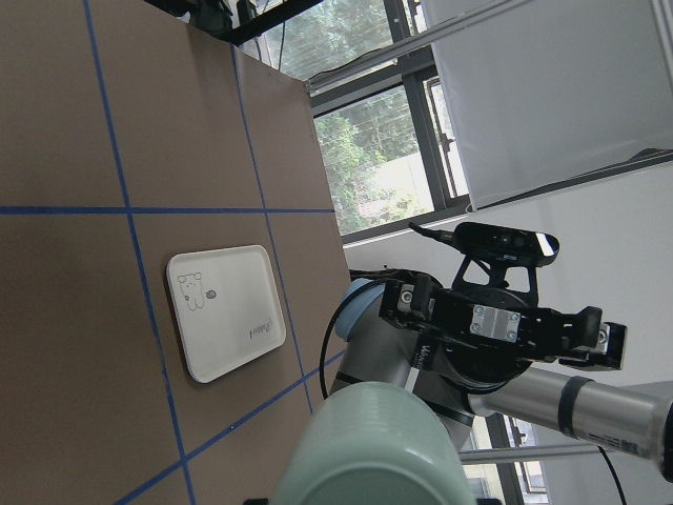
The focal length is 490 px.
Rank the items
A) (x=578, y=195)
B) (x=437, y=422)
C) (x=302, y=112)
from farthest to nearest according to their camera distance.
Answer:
(x=578, y=195)
(x=302, y=112)
(x=437, y=422)

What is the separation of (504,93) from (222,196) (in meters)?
1.947

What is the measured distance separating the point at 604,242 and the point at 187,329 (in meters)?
1.926

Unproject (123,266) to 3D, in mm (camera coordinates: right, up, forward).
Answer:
(-318, -18, 728)

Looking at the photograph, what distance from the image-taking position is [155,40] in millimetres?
906

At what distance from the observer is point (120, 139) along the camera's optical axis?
30.58 inches

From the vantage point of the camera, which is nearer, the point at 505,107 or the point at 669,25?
the point at 669,25

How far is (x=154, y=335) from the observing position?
752 mm

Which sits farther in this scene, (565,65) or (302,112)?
(565,65)

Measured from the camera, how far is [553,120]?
7.765 feet

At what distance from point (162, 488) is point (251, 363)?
0.293 meters

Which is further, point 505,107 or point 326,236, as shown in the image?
point 505,107

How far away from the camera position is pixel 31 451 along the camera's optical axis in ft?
1.813

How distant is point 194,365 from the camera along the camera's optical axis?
2.652 ft

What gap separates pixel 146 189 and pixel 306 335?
20.91 inches

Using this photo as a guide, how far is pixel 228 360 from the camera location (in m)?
0.892

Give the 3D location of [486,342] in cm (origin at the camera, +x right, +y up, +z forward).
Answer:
(9.8, -5.7, 31.9)

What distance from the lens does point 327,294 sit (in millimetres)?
1315

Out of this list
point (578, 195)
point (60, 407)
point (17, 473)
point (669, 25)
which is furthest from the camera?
point (578, 195)

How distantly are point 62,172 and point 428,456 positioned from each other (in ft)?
2.277

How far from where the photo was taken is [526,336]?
312mm

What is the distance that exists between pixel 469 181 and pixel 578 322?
93.94 inches

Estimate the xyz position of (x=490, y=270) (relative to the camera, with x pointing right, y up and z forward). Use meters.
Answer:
(0.138, -0.015, 0.437)
